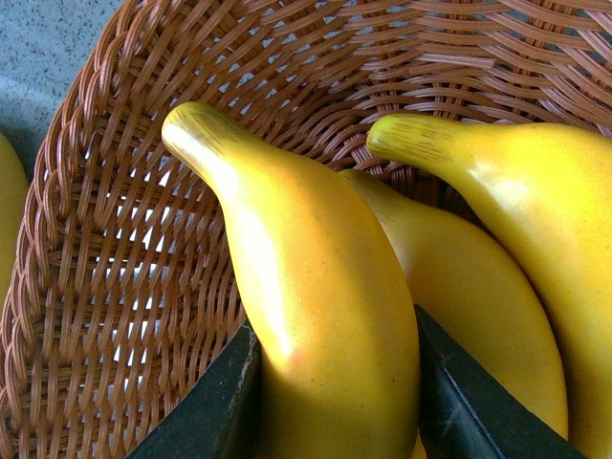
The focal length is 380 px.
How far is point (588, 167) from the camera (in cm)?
9.8
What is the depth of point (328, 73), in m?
0.145
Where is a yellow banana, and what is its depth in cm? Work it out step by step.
Position in the image: (466, 281)
Edges: (348, 170), (562, 373)
Size in the image = sqrt((562 - 348)**2 + (373 - 170)**2) = 295 px
Real size ~ 8.8 cm
Distance = focal length * real size / size in the image = 380 * 8.8 / 295 = 11.3 cm
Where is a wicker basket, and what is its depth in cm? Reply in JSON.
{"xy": [121, 308], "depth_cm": 15.4}
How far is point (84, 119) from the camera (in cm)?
12.0
